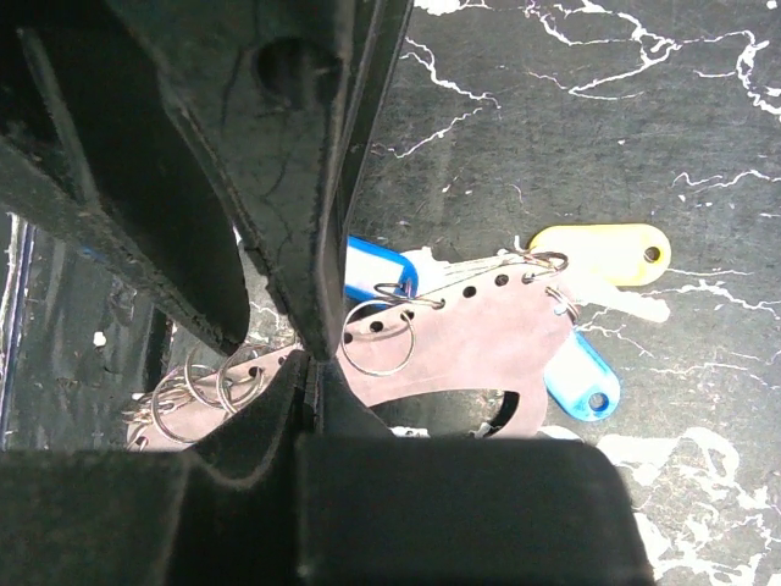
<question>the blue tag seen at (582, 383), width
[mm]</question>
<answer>30 millimetres</answer>
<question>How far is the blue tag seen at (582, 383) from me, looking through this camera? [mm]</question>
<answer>186 millimetres</answer>
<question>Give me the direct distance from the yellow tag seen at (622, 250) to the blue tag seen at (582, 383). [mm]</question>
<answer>51 millimetres</answer>
